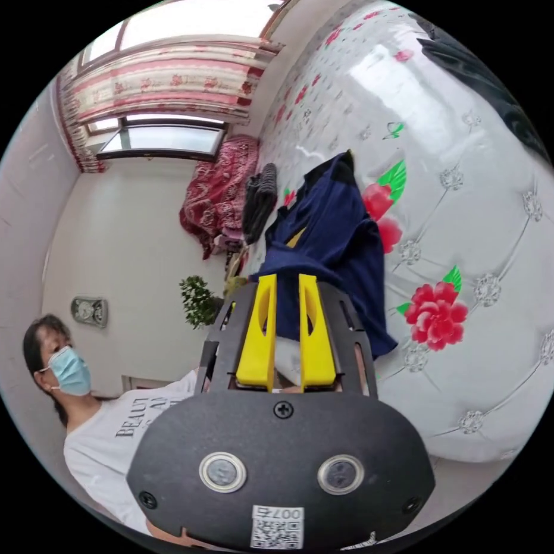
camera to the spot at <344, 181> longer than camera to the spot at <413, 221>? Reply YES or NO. YES
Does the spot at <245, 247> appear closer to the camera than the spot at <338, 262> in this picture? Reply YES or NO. NO
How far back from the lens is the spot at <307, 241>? 51.7 centimetres
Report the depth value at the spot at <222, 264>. 210.4 centimetres
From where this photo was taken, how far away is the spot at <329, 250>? 41.0 centimetres
